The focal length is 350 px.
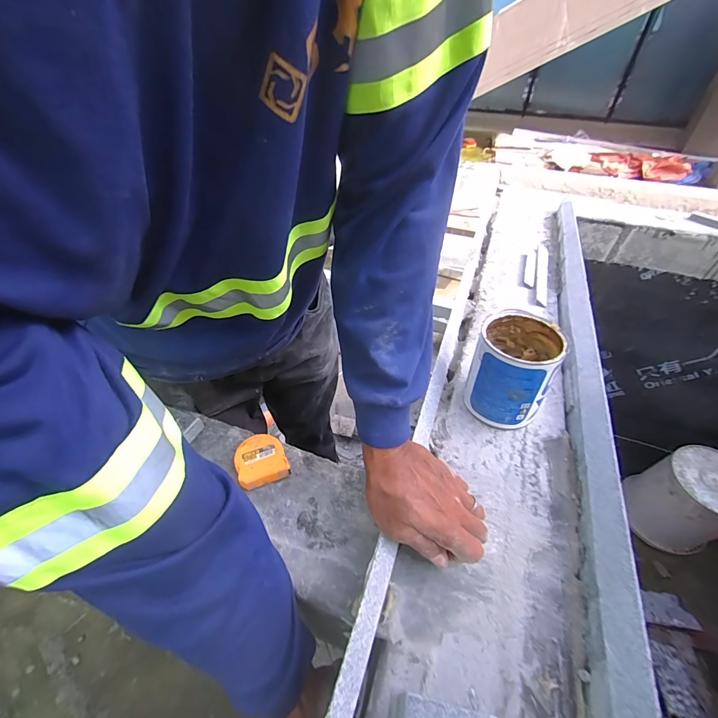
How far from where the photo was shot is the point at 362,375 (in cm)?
31.7

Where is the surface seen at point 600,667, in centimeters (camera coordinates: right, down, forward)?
(20.1, 25.6, 28.9)

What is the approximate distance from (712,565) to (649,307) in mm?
1202

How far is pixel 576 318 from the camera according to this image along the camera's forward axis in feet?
2.018

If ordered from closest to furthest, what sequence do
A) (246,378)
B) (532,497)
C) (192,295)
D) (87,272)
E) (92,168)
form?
1. (92,168)
2. (87,272)
3. (192,295)
4. (532,497)
5. (246,378)

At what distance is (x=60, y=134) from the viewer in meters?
0.126

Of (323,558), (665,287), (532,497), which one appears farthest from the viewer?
(665,287)

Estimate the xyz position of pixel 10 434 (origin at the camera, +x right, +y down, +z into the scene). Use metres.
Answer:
(-0.147, 0.032, 0.147)

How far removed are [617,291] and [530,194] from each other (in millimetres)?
423

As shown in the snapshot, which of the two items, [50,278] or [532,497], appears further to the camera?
[532,497]

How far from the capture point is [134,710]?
41.32 inches

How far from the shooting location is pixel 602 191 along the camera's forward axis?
44.40 inches

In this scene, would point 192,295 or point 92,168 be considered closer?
point 92,168

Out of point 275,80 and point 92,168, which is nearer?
point 92,168

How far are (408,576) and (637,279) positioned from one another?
3.873ft

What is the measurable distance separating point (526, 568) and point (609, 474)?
0.454ft

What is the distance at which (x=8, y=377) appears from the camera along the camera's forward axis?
0.145 m

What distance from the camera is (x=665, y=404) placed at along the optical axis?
1335mm

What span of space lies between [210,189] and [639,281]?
129.4 centimetres

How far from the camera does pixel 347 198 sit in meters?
0.286

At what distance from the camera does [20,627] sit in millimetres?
1185

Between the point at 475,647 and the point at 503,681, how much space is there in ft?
0.098

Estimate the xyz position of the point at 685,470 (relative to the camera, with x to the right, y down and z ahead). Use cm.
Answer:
(122.0, 41.7, 130.1)
